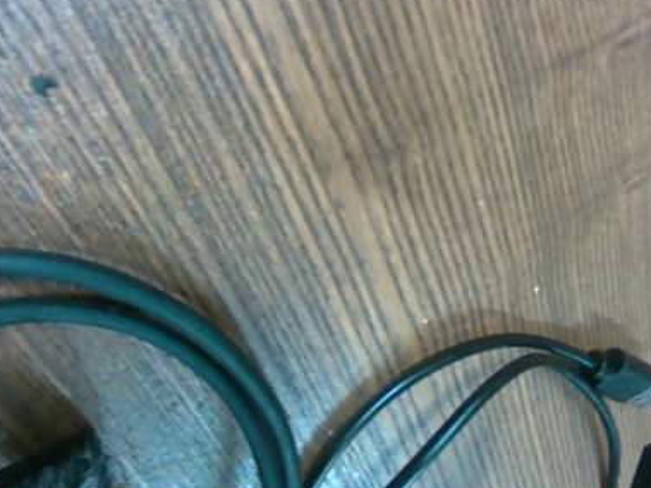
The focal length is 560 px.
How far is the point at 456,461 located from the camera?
0.14 m

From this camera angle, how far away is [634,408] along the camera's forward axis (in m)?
0.17

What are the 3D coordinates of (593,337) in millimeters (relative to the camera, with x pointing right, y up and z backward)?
(76, -27, -151)

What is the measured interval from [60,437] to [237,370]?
0.103 feet

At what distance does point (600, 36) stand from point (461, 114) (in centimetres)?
4.1

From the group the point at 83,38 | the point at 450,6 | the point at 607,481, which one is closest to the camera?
the point at 83,38

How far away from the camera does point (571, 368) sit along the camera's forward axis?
14.6 cm

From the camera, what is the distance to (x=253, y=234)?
10.2 cm

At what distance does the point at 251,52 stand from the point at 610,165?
0.09 metres

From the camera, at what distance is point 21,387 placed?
0.305ft

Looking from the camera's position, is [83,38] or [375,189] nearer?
[83,38]

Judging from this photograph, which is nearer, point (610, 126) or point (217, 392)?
point (217, 392)

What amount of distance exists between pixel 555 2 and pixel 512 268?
2.33 inches

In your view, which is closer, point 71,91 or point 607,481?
point 71,91

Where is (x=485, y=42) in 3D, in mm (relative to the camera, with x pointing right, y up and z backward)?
(32, 41, -111)

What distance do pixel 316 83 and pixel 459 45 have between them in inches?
1.23

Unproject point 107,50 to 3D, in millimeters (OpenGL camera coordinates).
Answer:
(-32, 28, -86)

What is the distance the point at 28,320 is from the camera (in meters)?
0.09

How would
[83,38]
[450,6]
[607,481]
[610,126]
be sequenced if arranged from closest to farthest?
[83,38] → [450,6] → [610,126] → [607,481]

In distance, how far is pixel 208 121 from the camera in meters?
0.09

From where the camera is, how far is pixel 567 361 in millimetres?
146

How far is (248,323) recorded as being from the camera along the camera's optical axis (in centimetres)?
10.6
